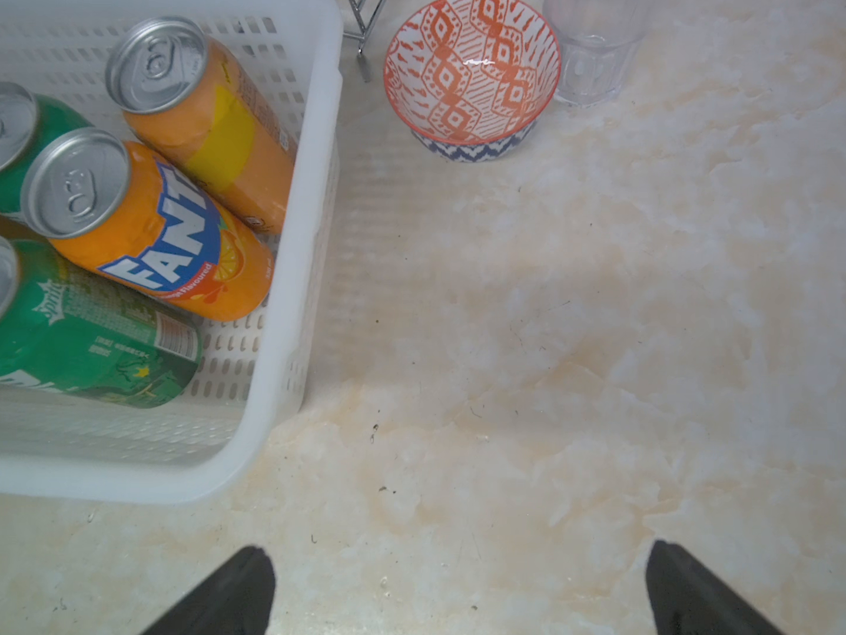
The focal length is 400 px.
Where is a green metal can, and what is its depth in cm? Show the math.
Position in the image: (16, 320)
Endpoints: (41, 389), (63, 258)
Size in pixels = √((63 - 41)² + (389 - 258)²) = 133 px
True size ≈ 6.2 cm
Depth = focal length × true size / size in pixels = 400 × 6.2 / 133 = 18.6 cm
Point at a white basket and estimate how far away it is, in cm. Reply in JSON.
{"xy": [23, 442], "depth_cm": 18.2}
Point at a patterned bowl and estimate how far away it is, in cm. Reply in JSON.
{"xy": [471, 69], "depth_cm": 30.1}
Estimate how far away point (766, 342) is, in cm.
25.1
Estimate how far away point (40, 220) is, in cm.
17.4
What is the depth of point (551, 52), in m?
0.256
